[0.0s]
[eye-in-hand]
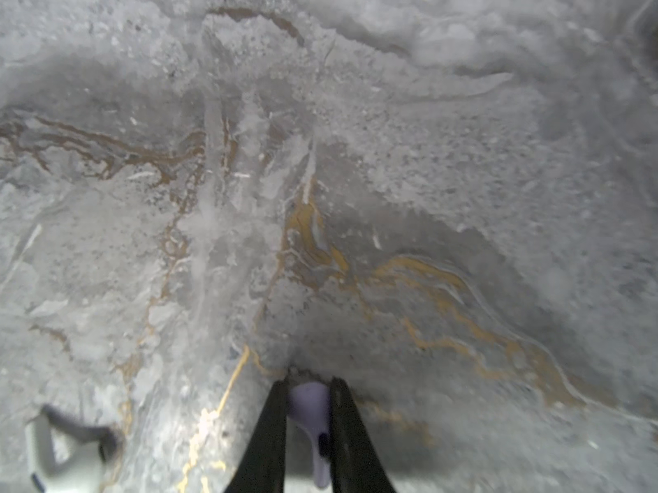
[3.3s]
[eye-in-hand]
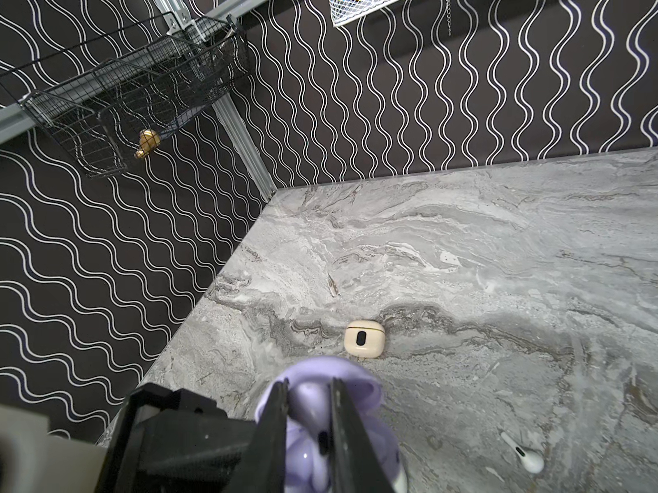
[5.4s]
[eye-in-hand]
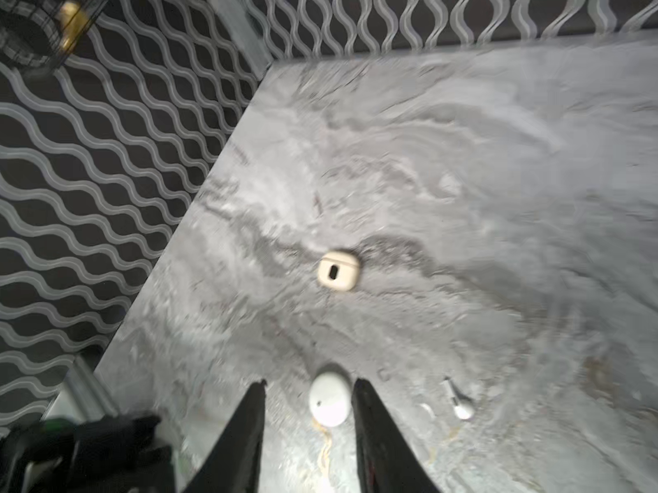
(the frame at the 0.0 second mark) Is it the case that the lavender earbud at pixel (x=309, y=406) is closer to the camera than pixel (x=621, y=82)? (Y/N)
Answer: Y
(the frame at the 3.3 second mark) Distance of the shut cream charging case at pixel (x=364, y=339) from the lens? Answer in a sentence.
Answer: It's roughly 363 millimetres from the lens.
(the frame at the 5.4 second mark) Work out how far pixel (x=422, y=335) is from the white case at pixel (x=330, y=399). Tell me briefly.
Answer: Straight line: 120 millimetres.
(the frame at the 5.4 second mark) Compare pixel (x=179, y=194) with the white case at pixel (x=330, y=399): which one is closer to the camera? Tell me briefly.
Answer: The white case at pixel (x=330, y=399).
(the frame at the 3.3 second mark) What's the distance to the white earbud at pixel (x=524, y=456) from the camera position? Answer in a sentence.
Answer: The camera is 257 millimetres from the white earbud at pixel (x=524, y=456).
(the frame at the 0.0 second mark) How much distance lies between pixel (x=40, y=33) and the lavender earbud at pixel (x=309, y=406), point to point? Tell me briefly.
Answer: Roughly 163 millimetres.
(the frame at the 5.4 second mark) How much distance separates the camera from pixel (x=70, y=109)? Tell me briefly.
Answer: Estimated at 408 millimetres.
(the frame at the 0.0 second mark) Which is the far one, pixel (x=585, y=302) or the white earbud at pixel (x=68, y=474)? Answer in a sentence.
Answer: Pixel (x=585, y=302) sits farther back.
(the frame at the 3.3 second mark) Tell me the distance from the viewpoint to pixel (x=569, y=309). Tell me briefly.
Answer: 336 millimetres or so.
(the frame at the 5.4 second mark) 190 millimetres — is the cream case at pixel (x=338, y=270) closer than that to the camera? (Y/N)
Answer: N
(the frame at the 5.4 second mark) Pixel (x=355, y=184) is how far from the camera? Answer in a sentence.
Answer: It's about 421 millimetres away.
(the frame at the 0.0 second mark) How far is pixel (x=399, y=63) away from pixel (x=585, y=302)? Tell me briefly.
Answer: Roughly 107 millimetres.
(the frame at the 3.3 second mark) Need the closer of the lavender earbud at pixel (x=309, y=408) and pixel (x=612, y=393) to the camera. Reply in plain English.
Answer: The lavender earbud at pixel (x=309, y=408), by the look of it.
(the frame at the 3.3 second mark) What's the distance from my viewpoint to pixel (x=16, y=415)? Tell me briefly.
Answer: 69 millimetres from the camera.
